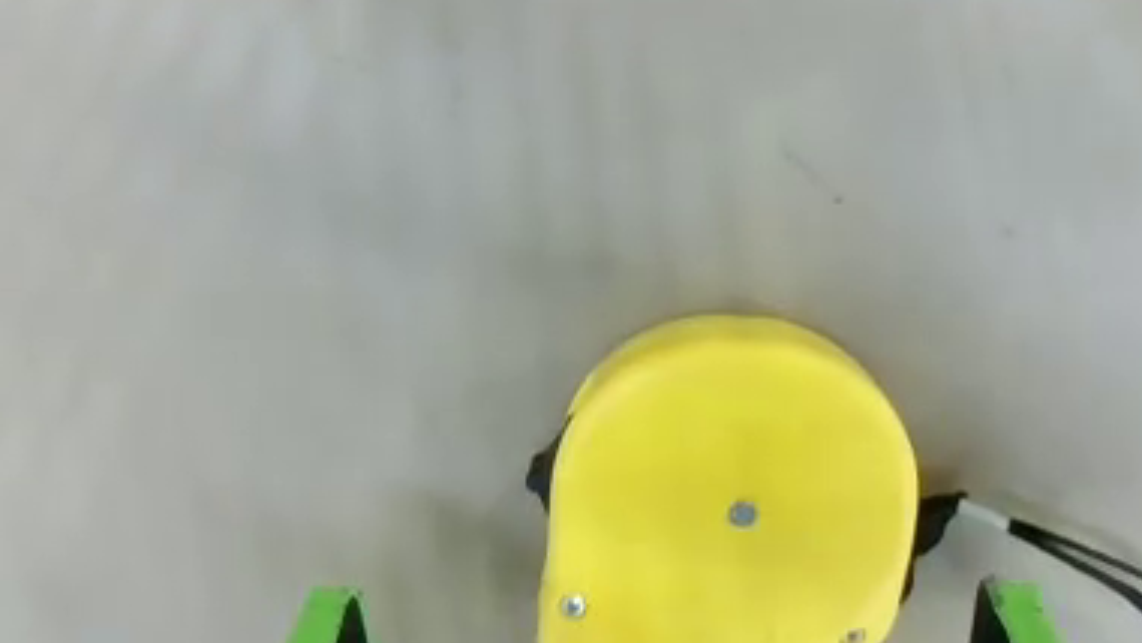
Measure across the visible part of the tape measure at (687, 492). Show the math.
Physical size: about 5.7 cm
Endpoints: (551, 487), (918, 503)
Size in the image = sqrt((918 - 551)^2 + (503 - 487)^2) = 367 px
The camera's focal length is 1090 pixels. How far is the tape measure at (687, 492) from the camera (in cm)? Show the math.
Distance from the camera = focal length * physical size / size in the image = 1090 * 5.7 / 367 = 16.9 cm
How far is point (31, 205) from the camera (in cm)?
17.6
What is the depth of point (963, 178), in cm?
17.7
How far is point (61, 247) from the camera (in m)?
0.177
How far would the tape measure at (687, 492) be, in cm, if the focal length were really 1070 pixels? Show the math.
Distance from the camera = focal length * physical size / size in the image = 1070 * 5.7 / 367 = 16.6 cm
